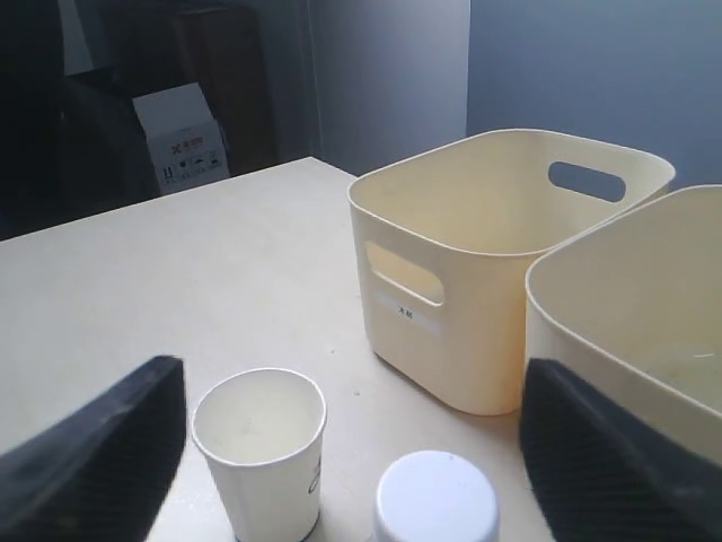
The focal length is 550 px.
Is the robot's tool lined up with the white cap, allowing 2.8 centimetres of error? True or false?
false
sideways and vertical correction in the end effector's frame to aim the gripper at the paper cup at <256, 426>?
Go 6.3 centimetres left and 15.8 centimetres down.
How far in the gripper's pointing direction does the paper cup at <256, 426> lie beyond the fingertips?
19.2 centimetres in the pointing direction.
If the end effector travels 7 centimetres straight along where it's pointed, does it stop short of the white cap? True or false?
false
